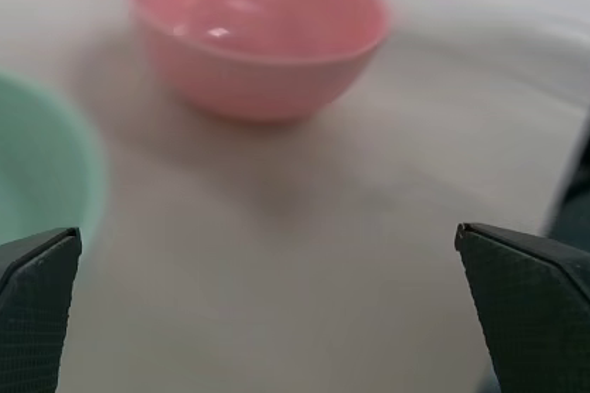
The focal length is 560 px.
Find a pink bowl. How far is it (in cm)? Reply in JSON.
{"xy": [261, 30], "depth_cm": 33.4}
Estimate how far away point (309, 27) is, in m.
0.328
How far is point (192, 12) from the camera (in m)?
0.326
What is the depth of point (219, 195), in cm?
24.0
